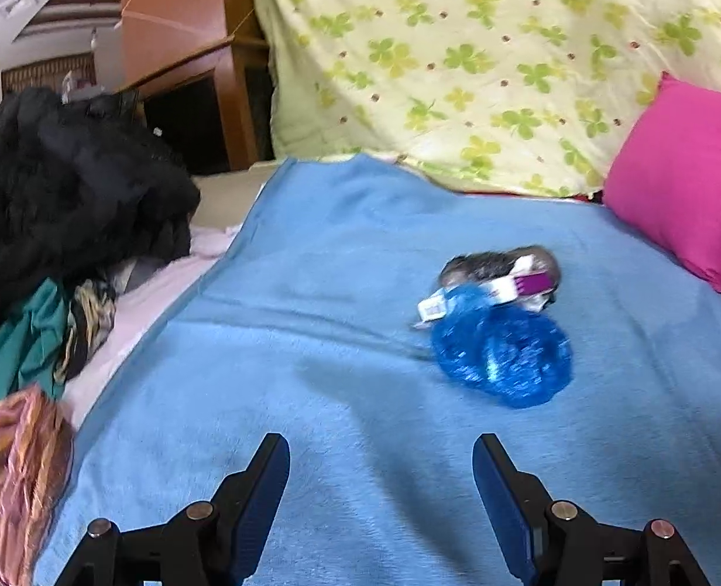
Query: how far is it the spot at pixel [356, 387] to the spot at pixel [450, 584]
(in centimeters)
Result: 15.7
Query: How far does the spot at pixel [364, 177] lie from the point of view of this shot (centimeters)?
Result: 61.7
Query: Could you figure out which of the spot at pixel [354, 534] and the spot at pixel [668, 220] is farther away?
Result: spot at pixel [668, 220]
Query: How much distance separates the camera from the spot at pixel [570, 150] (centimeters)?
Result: 74.3
